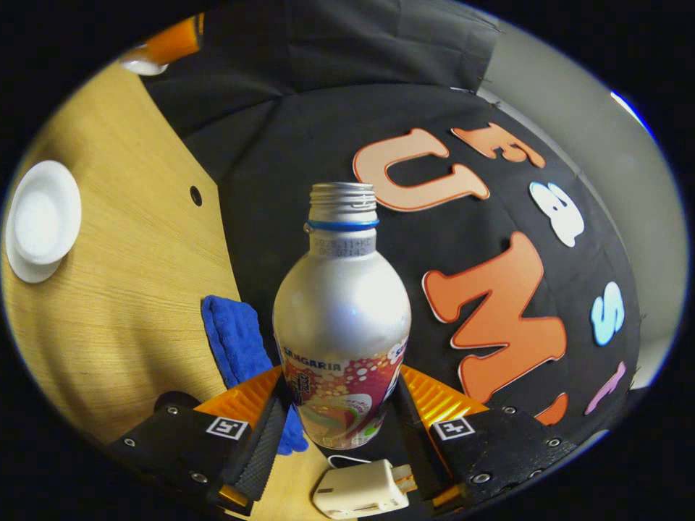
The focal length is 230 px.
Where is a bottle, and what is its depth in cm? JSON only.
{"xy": [342, 311], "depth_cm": 8.2}
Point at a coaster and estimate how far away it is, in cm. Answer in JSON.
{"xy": [174, 400], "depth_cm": 15.3}
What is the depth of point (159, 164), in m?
0.314
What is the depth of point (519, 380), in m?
0.307
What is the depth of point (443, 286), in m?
0.392
